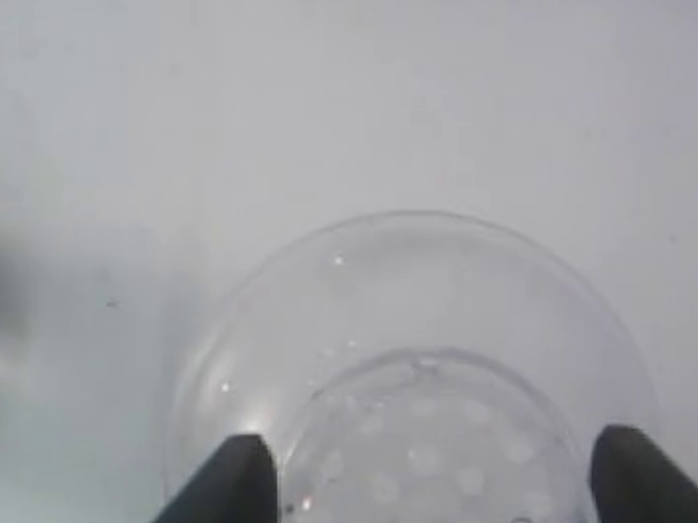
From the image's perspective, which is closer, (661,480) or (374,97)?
(661,480)

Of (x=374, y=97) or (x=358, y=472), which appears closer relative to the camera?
(x=358, y=472)

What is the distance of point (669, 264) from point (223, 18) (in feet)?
0.531

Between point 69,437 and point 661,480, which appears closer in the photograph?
point 661,480

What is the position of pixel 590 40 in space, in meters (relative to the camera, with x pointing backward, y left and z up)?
(-0.302, -0.076, 0.070)

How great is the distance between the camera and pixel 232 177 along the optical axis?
0.315 m

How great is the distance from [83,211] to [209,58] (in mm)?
64

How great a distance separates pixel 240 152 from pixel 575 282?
0.115m

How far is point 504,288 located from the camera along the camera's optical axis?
306 millimetres

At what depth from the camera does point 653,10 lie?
0.299m

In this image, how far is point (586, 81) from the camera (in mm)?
302

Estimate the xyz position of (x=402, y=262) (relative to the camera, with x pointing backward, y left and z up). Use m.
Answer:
(-0.307, -0.017, 0.000)

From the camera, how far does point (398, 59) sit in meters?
0.310

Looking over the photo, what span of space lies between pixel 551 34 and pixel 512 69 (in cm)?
1.6

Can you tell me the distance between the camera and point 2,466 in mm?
325

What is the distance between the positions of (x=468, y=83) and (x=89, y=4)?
0.124m

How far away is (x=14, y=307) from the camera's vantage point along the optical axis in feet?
1.061

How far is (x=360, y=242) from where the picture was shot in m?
0.309

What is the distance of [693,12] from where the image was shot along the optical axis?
0.298 meters

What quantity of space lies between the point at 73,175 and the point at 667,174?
19.0 centimetres

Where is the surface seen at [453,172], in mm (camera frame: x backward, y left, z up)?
(-308, -33, 29)
